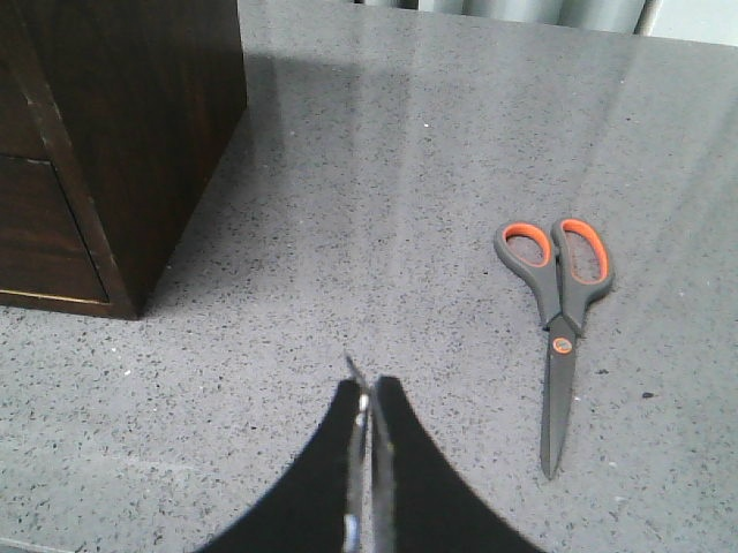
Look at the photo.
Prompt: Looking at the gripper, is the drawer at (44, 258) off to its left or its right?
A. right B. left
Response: B.

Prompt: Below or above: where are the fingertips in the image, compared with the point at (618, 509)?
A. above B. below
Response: A.

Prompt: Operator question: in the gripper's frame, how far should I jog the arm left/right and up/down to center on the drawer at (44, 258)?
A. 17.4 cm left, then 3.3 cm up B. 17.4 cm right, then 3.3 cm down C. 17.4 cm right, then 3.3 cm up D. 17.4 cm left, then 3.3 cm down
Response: D.

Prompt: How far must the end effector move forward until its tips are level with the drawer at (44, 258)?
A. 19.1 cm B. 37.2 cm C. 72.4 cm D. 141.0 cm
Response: A.

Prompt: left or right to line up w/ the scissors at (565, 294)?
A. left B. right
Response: B.

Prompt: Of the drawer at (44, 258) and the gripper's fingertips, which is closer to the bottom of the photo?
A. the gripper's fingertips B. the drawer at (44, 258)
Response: A.

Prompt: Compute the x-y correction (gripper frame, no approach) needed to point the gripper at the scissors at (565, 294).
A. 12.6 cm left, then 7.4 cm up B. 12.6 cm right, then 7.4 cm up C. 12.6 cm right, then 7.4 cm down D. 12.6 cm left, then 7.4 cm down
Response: C.

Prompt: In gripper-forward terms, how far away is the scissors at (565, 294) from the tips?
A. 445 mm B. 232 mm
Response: B.

